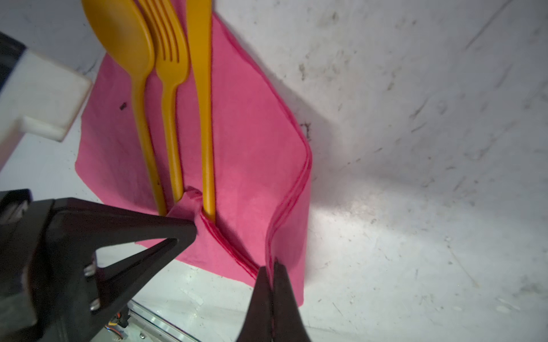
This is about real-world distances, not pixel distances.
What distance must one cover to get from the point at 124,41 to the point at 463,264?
0.215m

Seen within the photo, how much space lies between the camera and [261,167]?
11.3cm

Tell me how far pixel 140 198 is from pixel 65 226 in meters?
0.078

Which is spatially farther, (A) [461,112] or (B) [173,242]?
(B) [173,242]

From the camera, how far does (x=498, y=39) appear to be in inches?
2.65

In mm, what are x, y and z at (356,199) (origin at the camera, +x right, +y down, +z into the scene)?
(47, 17, 105)

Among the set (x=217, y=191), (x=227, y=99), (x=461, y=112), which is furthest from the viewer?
(x=217, y=191)

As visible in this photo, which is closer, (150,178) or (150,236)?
(150,236)

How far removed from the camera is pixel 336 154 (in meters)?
0.100

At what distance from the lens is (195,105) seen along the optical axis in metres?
0.117

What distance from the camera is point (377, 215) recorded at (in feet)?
0.344

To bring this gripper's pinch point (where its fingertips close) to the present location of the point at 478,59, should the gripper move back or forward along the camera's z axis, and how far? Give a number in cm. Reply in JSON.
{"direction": "back", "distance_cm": 2.4}

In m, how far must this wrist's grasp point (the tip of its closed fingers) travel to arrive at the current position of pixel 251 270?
0.055

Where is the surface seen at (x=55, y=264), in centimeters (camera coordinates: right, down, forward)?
(-9.9, 4.3, 8.8)

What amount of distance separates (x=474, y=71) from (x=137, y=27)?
0.153m

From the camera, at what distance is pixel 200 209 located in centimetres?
14.0

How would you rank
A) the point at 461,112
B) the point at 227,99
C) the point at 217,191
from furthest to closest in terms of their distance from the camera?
1. the point at 217,191
2. the point at 227,99
3. the point at 461,112

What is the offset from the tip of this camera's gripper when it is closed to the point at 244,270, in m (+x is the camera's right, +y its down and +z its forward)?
(-0.018, 0.023, 0.050)

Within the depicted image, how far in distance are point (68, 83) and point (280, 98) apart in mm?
93

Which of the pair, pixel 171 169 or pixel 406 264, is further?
pixel 171 169

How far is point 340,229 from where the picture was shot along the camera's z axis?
116 millimetres

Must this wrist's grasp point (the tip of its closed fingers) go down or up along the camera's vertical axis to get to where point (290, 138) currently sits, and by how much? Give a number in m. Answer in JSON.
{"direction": "up", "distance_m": 0.064}

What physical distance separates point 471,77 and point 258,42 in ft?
0.291

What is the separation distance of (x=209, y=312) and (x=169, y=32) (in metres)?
0.236

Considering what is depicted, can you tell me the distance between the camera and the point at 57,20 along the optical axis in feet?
0.435

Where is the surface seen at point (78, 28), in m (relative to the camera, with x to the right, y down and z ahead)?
(-0.129, -0.086, 0.129)

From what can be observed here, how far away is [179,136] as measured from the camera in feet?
0.426
